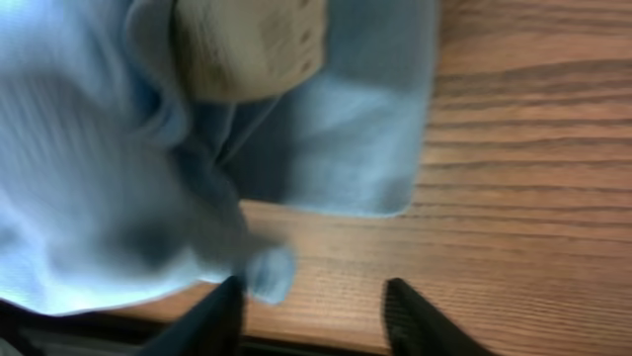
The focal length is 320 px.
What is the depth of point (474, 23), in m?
0.090
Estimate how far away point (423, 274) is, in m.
0.158
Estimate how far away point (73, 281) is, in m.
0.085
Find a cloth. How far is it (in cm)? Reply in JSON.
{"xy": [132, 163], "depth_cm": 8.2}
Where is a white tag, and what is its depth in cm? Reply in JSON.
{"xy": [249, 43], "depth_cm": 8.0}
